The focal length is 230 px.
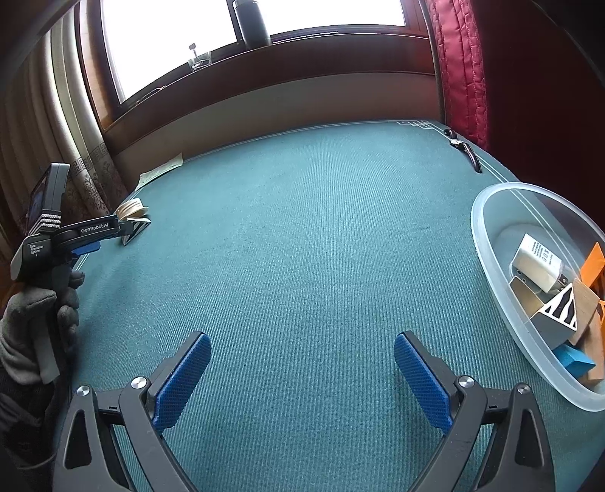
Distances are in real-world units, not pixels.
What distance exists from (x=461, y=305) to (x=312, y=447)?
12.7cm

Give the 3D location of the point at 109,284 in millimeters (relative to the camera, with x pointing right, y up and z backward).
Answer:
(-253, -24, -223)

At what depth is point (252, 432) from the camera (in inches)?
4.08

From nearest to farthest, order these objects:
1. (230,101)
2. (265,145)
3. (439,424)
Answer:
(439,424), (265,145), (230,101)

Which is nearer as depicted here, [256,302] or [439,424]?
[439,424]

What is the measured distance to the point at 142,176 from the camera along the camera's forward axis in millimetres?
513

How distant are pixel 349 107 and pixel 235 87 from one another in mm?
294

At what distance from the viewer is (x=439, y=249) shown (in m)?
0.164

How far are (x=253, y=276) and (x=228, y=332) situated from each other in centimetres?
5.1

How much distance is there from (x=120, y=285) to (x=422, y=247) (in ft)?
1.061

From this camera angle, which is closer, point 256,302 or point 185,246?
point 256,302

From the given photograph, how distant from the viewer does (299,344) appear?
138 millimetres

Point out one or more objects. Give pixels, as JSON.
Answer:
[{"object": "red curtain", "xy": [459, 68]}, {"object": "clear bowl", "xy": [488, 242]}, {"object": "white charger", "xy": [537, 261]}]

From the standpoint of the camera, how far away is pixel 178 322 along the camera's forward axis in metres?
0.166

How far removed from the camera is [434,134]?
34.8 centimetres

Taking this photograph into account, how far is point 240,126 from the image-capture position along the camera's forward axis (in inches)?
20.34

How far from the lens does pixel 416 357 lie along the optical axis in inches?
3.31

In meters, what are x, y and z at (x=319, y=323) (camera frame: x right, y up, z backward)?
(0.010, -0.037, -0.145)
